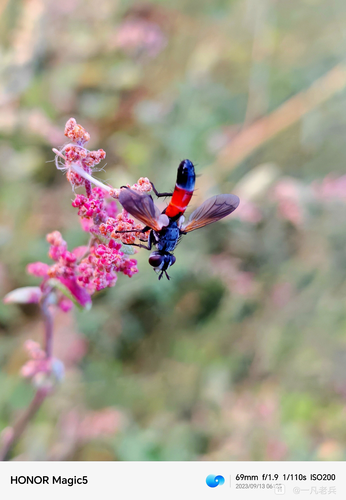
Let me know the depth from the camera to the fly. ~2.1 inches
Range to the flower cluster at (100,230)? ~1.8 inches
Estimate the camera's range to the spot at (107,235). ~1.8 inches
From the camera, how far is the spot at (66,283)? ~1.9 inches
